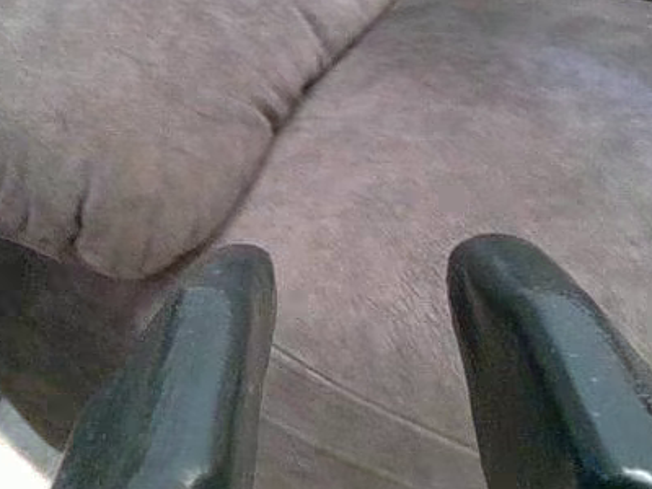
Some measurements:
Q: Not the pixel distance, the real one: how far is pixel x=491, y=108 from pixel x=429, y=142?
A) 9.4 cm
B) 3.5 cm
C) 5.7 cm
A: C
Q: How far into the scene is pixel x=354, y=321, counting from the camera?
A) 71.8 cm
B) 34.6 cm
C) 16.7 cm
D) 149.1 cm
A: B
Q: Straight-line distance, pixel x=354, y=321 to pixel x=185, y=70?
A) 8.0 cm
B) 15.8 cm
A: B
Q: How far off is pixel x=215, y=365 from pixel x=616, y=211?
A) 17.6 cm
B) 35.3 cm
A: B
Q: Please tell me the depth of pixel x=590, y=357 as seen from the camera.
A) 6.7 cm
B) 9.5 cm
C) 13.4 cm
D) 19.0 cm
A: A
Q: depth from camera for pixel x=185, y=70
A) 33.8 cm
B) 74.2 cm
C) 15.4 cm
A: A
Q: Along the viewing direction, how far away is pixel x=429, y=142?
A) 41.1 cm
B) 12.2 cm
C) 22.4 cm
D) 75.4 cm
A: A
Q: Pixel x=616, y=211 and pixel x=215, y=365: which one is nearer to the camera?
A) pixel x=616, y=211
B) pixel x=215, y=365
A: B
